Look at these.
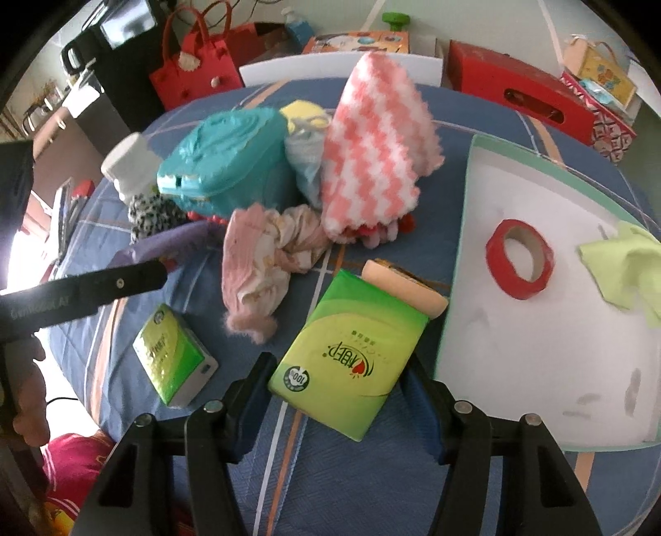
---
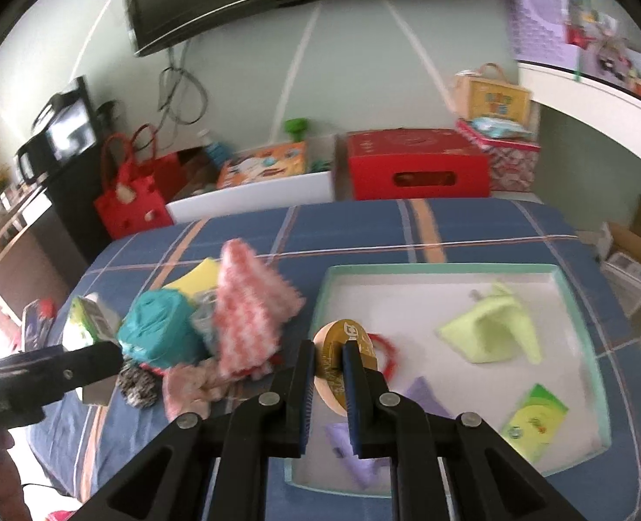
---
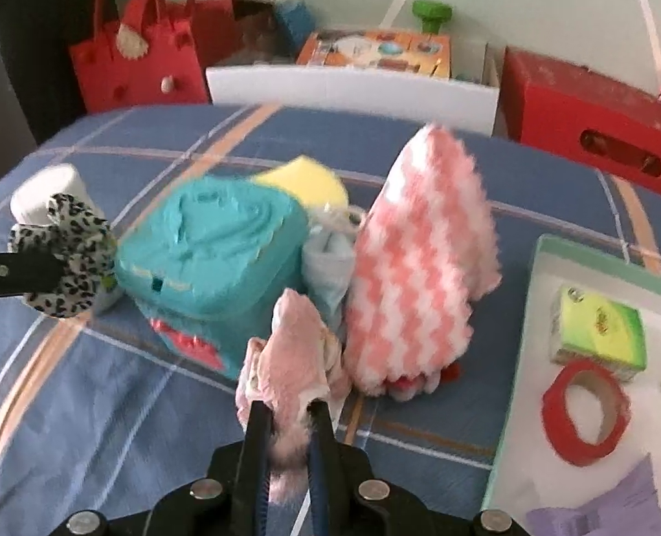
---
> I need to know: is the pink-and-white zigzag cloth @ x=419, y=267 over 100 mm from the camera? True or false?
true
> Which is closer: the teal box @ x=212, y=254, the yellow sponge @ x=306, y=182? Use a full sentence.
For the teal box @ x=212, y=254 versus the yellow sponge @ x=306, y=182, closer to the camera is the teal box.
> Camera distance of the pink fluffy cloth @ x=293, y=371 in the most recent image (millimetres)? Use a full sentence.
Along the camera's viewing axis, the pink fluffy cloth @ x=293, y=371 in the most recent image is 113 mm out.
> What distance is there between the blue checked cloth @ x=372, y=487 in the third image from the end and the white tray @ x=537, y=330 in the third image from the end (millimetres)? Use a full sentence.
The distance from the blue checked cloth @ x=372, y=487 in the third image from the end to the white tray @ x=537, y=330 in the third image from the end is 145 mm.
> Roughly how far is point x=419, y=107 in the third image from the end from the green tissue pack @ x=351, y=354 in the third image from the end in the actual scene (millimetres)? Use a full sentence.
Measured point to point, point x=419, y=107 in the third image from the end and the green tissue pack @ x=351, y=354 in the third image from the end are 157 mm apart.
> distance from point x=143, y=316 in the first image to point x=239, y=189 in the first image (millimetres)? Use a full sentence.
Going straight from point x=143, y=316 in the first image to point x=239, y=189 in the first image covers 150 mm.
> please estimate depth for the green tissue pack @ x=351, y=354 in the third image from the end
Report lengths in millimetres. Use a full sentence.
The green tissue pack @ x=351, y=354 in the third image from the end is at a depth of 100 mm.
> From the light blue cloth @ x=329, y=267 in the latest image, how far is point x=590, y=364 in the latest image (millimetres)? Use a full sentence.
The distance from the light blue cloth @ x=329, y=267 in the latest image to point x=590, y=364 in the latest image is 158 mm.
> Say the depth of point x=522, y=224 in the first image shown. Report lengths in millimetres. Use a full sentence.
The z-distance from the camera to point x=522, y=224 in the first image shown is 144 mm.
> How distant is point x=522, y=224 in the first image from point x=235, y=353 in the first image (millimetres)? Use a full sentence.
The direct distance between point x=235, y=353 in the first image and point x=522, y=224 in the first image works out to 222 mm.
